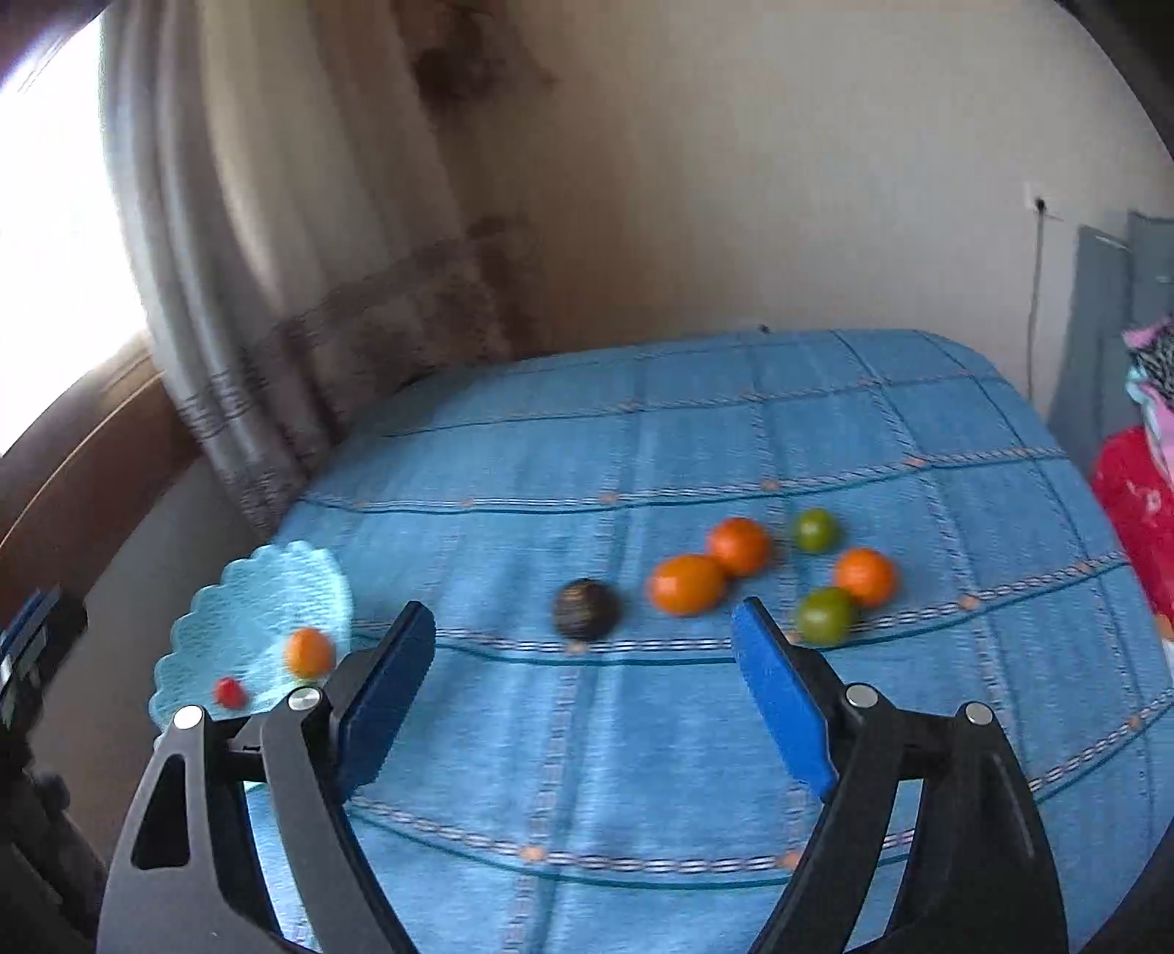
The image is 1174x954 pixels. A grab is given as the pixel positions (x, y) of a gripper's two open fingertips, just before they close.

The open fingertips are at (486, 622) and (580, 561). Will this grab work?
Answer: No

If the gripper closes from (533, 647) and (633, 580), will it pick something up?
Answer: Yes

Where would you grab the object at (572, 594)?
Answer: [[538, 631], [630, 594]]

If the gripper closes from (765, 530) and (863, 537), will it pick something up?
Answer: Yes

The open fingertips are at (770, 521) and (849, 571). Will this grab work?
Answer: No

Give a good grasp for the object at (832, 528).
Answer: [[762, 529], [867, 546]]

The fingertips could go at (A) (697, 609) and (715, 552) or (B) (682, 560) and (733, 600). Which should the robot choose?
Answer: B

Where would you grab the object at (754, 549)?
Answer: [[687, 550], [740, 605]]

